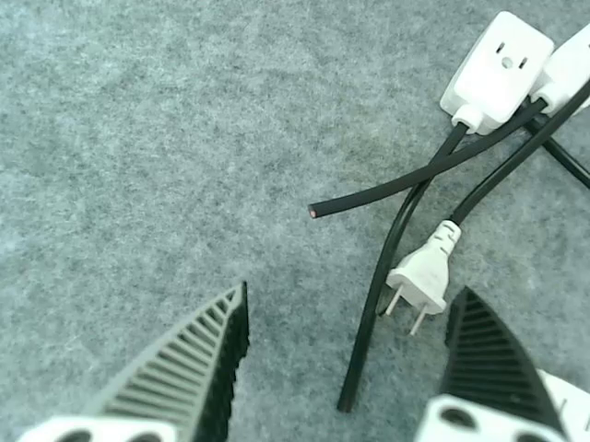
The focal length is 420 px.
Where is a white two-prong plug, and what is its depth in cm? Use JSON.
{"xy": [419, 279], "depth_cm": 14.4}
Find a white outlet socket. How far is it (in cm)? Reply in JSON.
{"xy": [498, 69], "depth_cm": 15.8}
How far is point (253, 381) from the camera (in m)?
0.146
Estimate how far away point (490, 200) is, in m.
0.164
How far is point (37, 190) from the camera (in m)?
0.142
